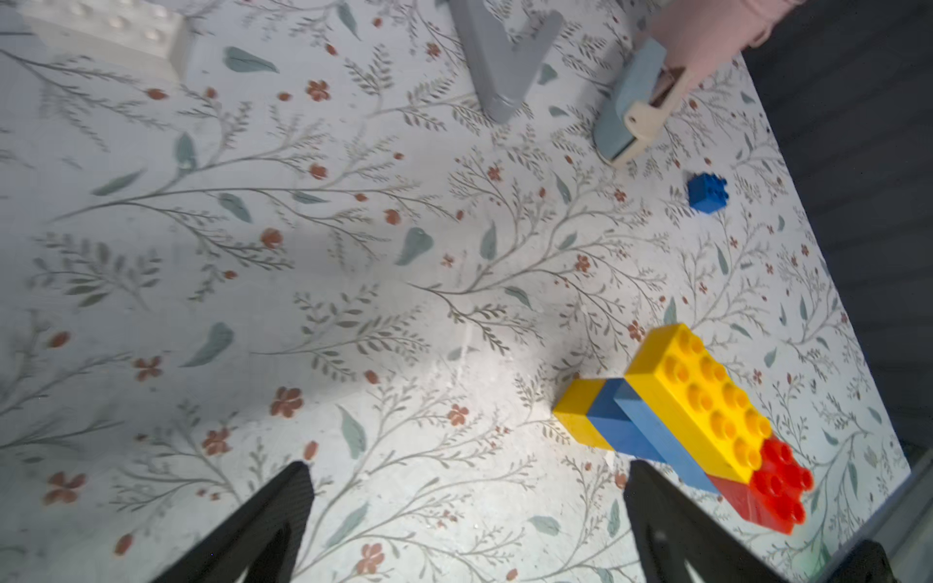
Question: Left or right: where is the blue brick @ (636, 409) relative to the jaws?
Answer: For the blue brick @ (636, 409), it's right.

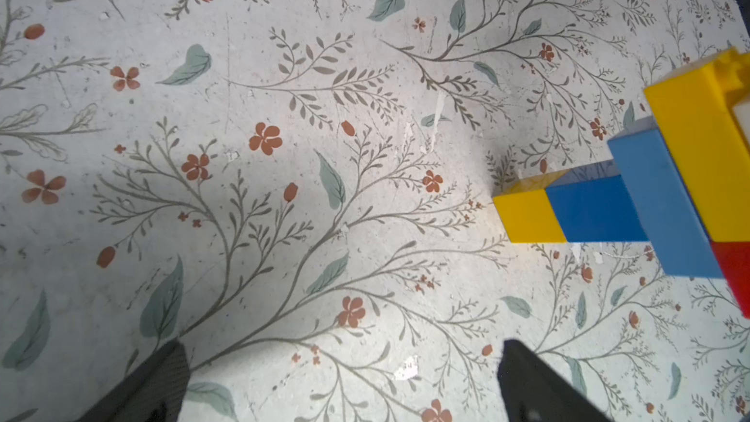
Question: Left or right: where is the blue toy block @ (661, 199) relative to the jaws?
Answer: For the blue toy block @ (661, 199), it's right.

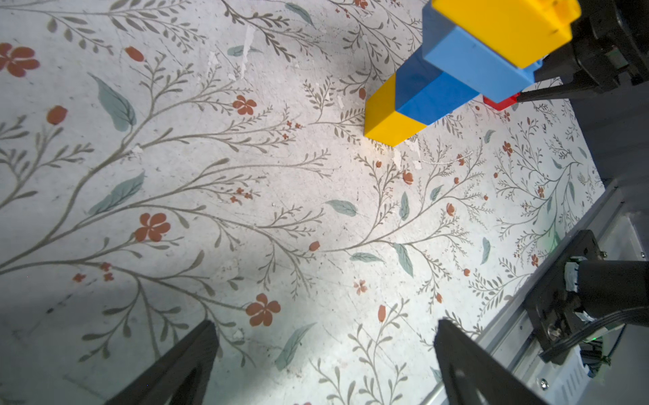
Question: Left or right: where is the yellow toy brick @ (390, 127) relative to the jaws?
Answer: For the yellow toy brick @ (390, 127), it's right.

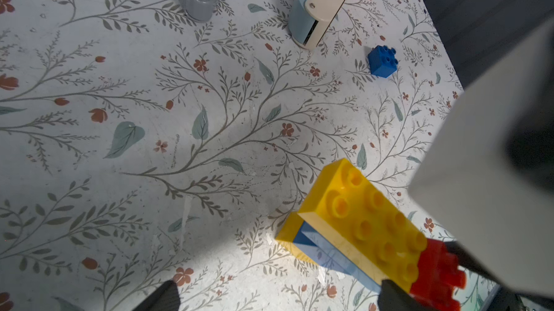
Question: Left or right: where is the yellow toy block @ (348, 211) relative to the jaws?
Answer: For the yellow toy block @ (348, 211), it's right.

